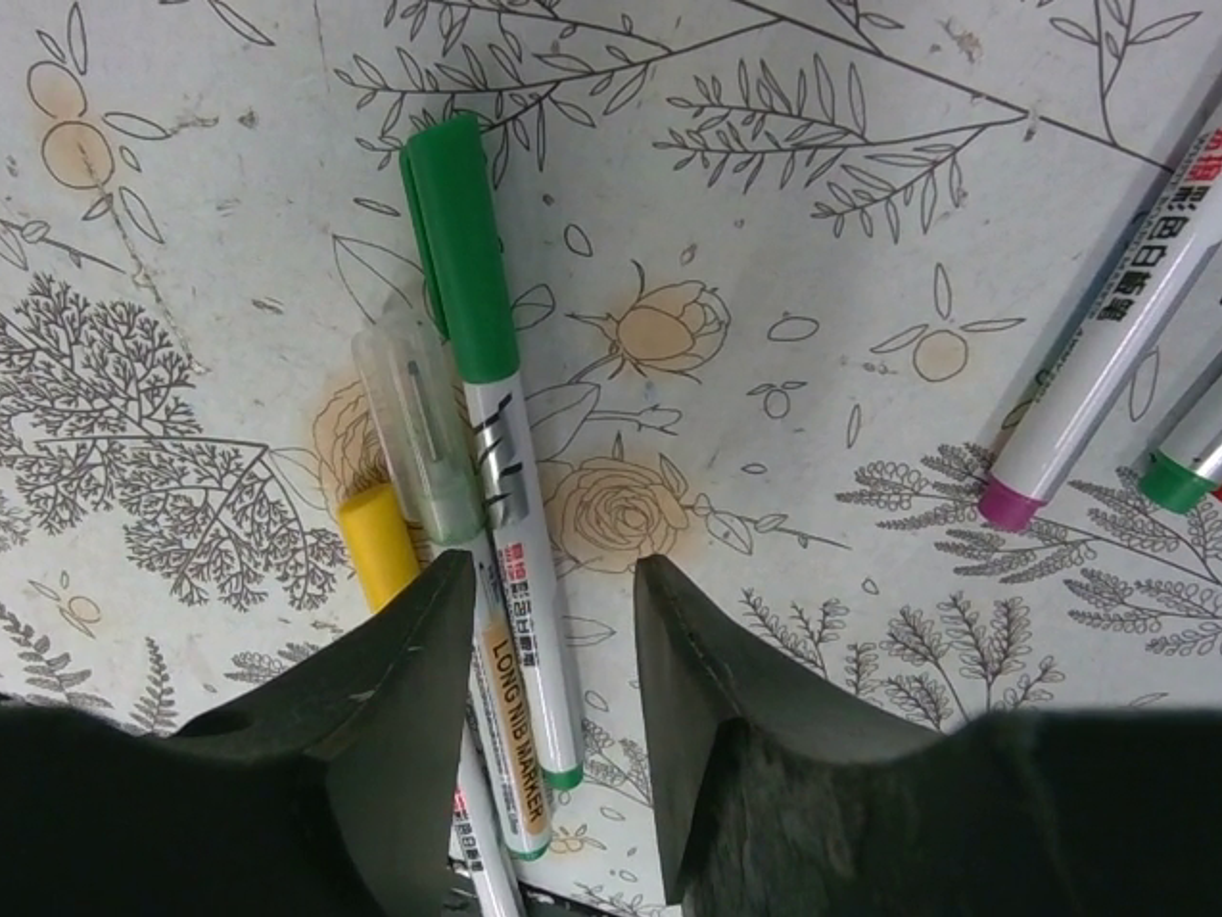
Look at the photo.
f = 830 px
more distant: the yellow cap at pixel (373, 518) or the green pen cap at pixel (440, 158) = The yellow cap
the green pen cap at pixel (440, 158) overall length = 0.041 m
